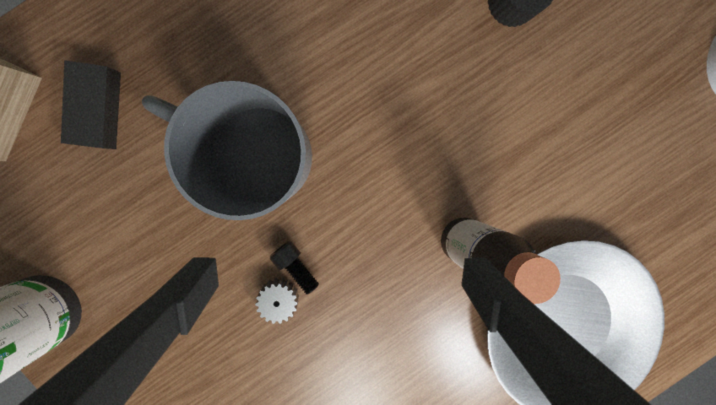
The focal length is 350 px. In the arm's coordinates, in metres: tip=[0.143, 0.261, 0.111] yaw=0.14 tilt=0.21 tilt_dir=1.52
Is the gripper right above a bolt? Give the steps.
Bolt: at (294, 266)
Spot straight below the gripper: (334, 208)
Gap right in the picture ≈ -0.035 m
Gap up in the picture ≈ -0.051 m
Picture right, in the arm's axes = (cos(yaw), sin(yaw)) = (cos(0.14), sin(0.14)) = (0.990, 0.140)
Picture up, in the arm's axes = (-sin(yaw), cos(yaw)) = (-0.140, 0.990)
Move = gap right × picture right + gap up × picture up = -0.035 × (0.990, 0.140) + (-0.051) × (-0.140, 0.990) = (-0.028, -0.055) m
Target = tip + move = (0.143, 0.261) + (-0.028, -0.055) = (0.115, 0.206) m
Length of the move = √((-0.028)² + (-0.055)²) = 0.062 m
Lined up (within 0.02 m)? 0.062 ≥ 0.02, so no
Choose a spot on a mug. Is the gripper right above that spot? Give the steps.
Mug: at (234, 149)
Spot straight below the gripper: (334, 208)
Gap right in the picture ≈ -0.088 m
Gap up in the picture ≈ 0.053 m
Picture right, in the arm's axes = (cos(yaw), sin(yaw)) = (cos(0.14), sin(0.14)) = (0.990, 0.140)
Picture up, in the arm's axes = (-sin(yaw), cos(yaw)) = (-0.140, 0.990)
Move = gap right × picture right + gap up × picture up = -0.088 × (0.990, 0.140) + 0.053 × (-0.140, 0.990) = (-0.095, 0.040) m
Target = tip + move = (0.143, 0.261) + (-0.095, 0.040) = (0.048, 0.301) m
Length of the move = √((-0.095)² + 0.040²) = 0.103 m
Lined up (within 0.02 m)? 0.103 ≥ 0.02, so no
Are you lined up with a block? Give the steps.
Block: at (90, 105)
Spot straight below the gripper: (334, 208)
Gap right in the picture ≈ -0.197 m
Gap up in the picture ≈ 0.086 m
Picture right, in the arm's axes = (cos(yaw), sin(yaw)) = (cos(0.14), sin(0.14)) = (0.990, 0.140)
Picture up, in the arm's axes = (-sin(yaw), cos(yaw)) = (-0.140, 0.990)
Move = gap right × picture right + gap up × picture up = -0.197 × (0.990, 0.140) + 0.086 × (-0.140, 0.990) = (-0.207, 0.058) m
Target = tip + move = (0.143, 0.261) + (-0.207, 0.058) = (-0.064, 0.319) m
Length of the move = √((-0.207)² + 0.058²) = 0.215 m
Lined up (within 0.02 m)? 0.215 ≥ 0.02, so no
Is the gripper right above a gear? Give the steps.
Gear: at (277, 300)
Spot straight below the gripper: (334, 208)
Gap right in the picture ≈ -0.051 m
Gap up in the picture ≈ -0.081 m
Picture right, in the arm's axes = (cos(yaw), sin(yaw)) = (cos(0.14), sin(0.14)) = (0.990, 0.140)
Picture up, in the arm's axes = (-sin(yaw), cos(yaw)) = (-0.140, 0.990)
Move = gap right × picture right + gap up × picture up = -0.051 × (0.990, 0.140) + (-0.081) × (-0.140, 0.990) = (-0.039, -0.087) m
Target = tip + move = (0.143, 0.261) + (-0.039, -0.087) = (0.104, 0.174) m
Length of the move = √((-0.039)² + (-0.087)²) = 0.095 m
Lined up (within 0.02 m)? 0.095 ≥ 0.02, so no
